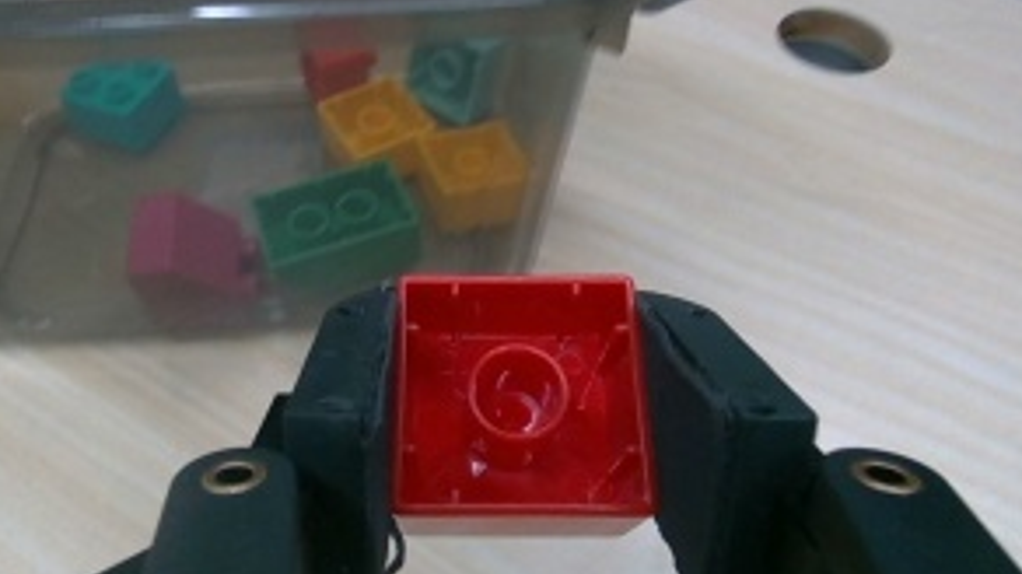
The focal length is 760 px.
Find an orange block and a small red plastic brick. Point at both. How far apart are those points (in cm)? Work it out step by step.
Orange block: at (376, 120), depth ≈ 17.1 cm
Small red plastic brick: at (519, 460), depth ≈ 9.3 cm
Difference across the image ≈ 6.5 cm
Depth difference = 17.1 − 9.3 = 7.8 cm
Straight-line distance = √(difference across the image² + depth difference²) = √(6.5² + 7.8²) = 10.2 cm
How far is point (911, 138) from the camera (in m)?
0.308
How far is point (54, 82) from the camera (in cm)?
15.3
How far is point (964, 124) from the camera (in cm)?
31.3
